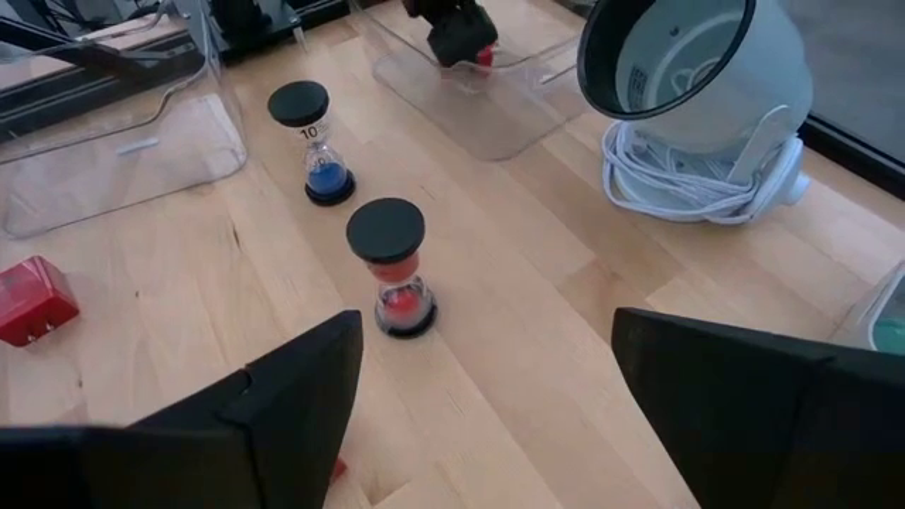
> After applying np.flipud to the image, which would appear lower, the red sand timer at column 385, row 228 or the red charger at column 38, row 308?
the red sand timer
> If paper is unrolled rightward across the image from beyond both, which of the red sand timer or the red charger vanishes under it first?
the red charger
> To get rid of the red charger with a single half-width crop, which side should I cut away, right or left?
left
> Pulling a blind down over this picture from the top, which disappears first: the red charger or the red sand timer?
the red sand timer
